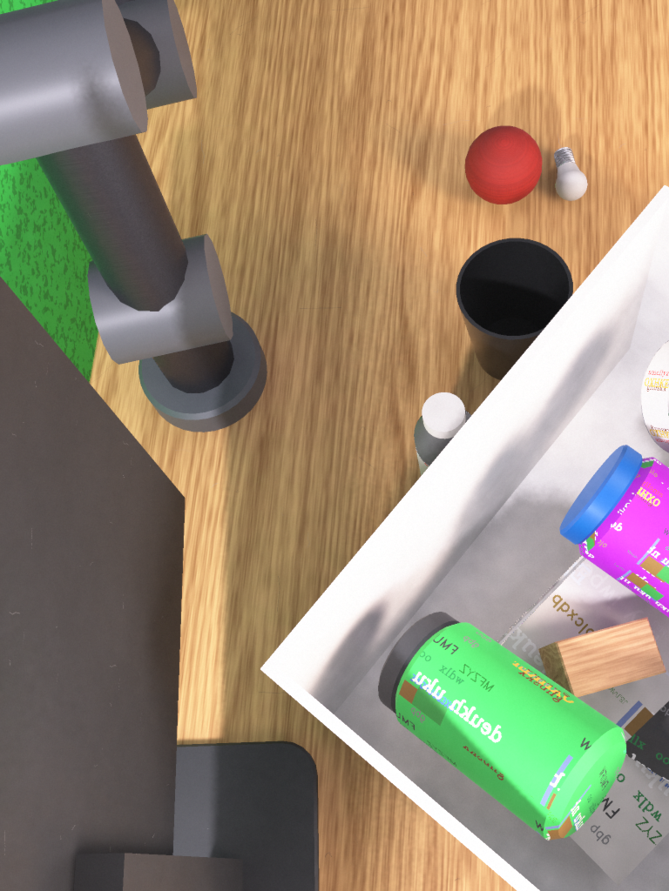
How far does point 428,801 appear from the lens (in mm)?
581

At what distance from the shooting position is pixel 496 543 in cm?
85.1

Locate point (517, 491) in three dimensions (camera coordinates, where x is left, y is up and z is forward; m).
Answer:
(-0.146, -0.037, 0.864)

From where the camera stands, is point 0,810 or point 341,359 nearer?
point 0,810

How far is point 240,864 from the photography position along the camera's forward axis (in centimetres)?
77.6

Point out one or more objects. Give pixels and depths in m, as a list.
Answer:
- jar [503, 724]: 0.623 m

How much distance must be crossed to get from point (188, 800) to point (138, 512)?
25.4 centimetres

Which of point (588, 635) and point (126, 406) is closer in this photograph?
point (588, 635)

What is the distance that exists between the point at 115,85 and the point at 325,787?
51.2 centimetres

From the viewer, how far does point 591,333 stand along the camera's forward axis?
2.466 feet

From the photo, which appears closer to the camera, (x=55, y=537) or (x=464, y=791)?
(x=55, y=537)

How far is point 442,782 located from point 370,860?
0.075 metres

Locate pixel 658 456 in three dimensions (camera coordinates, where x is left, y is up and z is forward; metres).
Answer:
(-0.257, -0.009, 0.858)

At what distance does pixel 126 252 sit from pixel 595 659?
403 mm

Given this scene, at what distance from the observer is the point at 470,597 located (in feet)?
2.748

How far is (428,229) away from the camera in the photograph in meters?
0.967

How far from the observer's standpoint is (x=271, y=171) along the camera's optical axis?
1.014 m

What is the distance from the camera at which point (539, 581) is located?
835 millimetres
